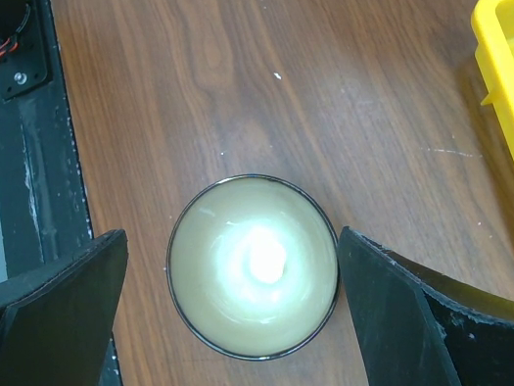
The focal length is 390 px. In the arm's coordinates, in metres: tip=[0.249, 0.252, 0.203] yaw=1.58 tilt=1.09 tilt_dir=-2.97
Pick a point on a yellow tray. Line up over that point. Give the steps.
Yellow tray: pixel (506, 14)
Spot straight below the gripper: (290, 250)
Offset right in the picture ≈ 0.156 m
Offset up in the picture ≈ 0.162 m
Picture right, in the arm's axes = (cos(yaw), sin(yaw)) = (cos(1.58), sin(1.58)) = (-0.009, 1.000)
Picture up, in the arm's axes = (-sin(yaw), cos(yaw)) = (-1.000, -0.009)
Move = offset right × picture right + offset up × picture up = 0.156 × (-0.009, 1.000) + 0.162 × (-1.000, -0.009) = (-0.163, 0.155) m
Goal = tip + move = (0.249, 0.252) + (-0.163, 0.155) = (0.086, 0.407) m
Distance to move = √((-0.163)² + 0.155²) = 0.225 m
Already lined up (within 0.02 m)? 0.225 ≥ 0.02, so no
